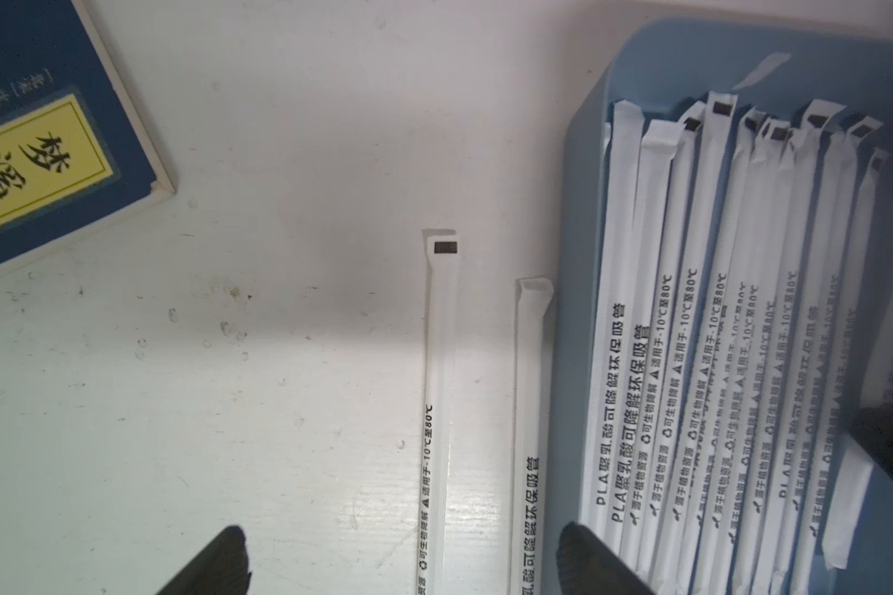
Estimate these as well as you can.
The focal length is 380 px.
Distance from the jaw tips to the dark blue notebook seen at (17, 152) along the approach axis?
3.6 in
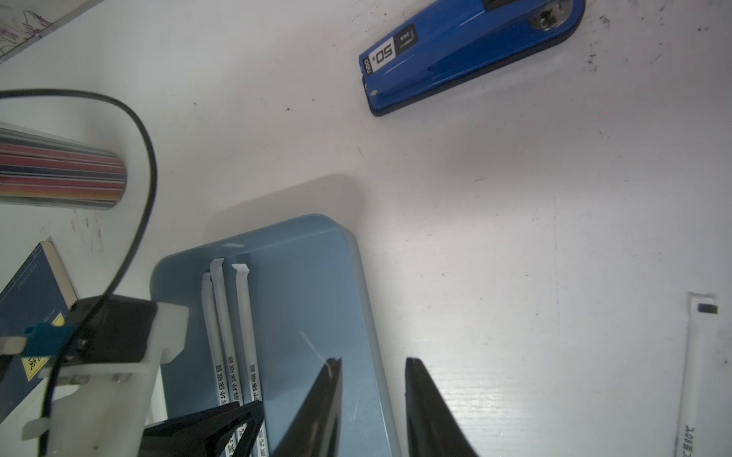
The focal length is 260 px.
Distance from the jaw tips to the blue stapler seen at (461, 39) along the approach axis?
5.3 in
